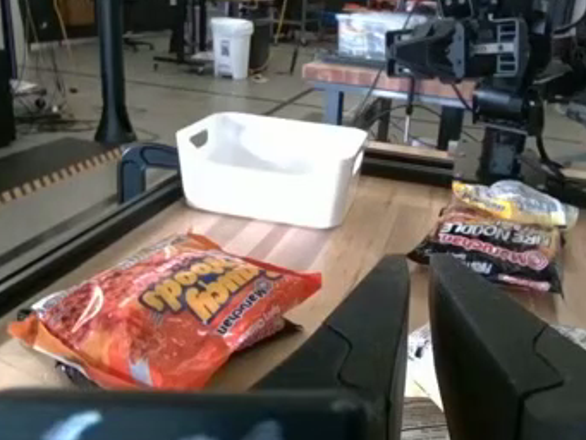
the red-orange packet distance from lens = 31.0 centimetres
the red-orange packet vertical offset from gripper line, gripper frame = 12.4 centimetres down
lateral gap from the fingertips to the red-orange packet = 13.5 centimetres left
